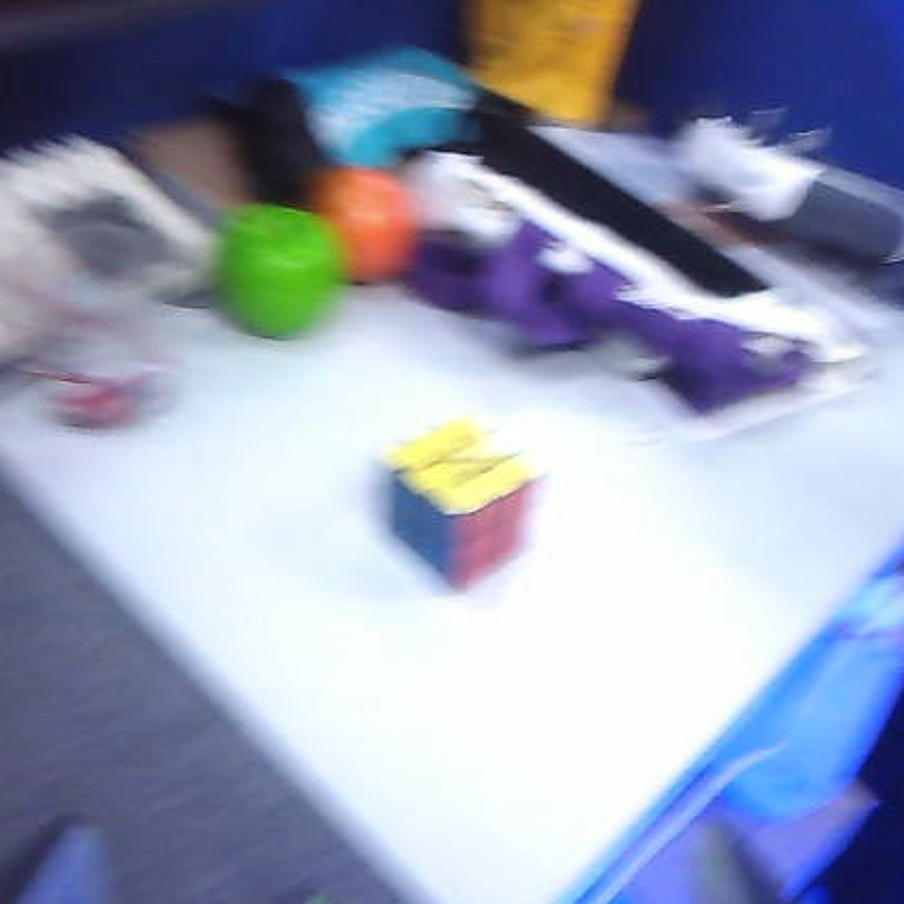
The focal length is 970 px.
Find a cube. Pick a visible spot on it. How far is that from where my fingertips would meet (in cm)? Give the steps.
Where the fingertips would meet: pixel (390, 831), depth ≈ 9.5 cm
Cube: pixel (459, 487), depth ≈ 46.5 cm
Ahead = object depth - fingertip depth = 46.5 - 9.5 = 37.0 cm
Right of the fingertips ≈ -0.3 cm
Down from the fingertips ≈ -1.6 cm
Total distance = sqrt(ahead^2 + right^2 + down^2) = sqrt(37.0^2 + (-0.3)^2 + (-1.6)^2) = 37.0 cm
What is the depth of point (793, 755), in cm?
79.5
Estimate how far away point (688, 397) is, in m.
0.631
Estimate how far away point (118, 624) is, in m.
0.427
